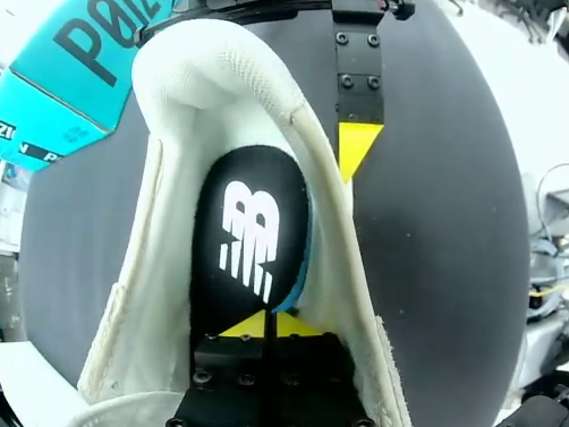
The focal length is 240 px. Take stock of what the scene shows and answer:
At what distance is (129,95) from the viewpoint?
0.708ft

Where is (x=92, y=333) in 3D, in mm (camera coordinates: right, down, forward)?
(-194, 122, 161)

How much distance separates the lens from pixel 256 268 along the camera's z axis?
0.126 meters

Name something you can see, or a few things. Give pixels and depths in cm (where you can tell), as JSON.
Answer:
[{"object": "shoe", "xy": [175, 179]}, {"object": "black insole", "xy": [248, 230], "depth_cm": 12.8}, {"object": "shoebox", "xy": [69, 66]}]

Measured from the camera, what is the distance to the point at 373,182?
0.472 ft

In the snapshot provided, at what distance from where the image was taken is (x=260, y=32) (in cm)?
19.5

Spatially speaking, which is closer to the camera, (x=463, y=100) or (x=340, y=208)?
(x=340, y=208)

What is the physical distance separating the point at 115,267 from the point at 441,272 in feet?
0.828

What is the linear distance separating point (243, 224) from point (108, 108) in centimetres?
21.8

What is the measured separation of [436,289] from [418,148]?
0.094m

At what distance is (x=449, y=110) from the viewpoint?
14.4 cm

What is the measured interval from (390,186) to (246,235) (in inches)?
3.69

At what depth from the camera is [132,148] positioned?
0.630ft

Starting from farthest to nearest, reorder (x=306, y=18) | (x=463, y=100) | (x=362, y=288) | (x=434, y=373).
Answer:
(x=306, y=18), (x=463, y=100), (x=434, y=373), (x=362, y=288)

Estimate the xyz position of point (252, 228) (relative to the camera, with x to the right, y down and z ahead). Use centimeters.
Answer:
(-1.7, 0.8, 12.8)

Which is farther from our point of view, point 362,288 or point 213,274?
point 213,274

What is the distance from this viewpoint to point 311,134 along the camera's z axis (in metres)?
0.078

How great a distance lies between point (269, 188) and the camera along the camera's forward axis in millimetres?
129
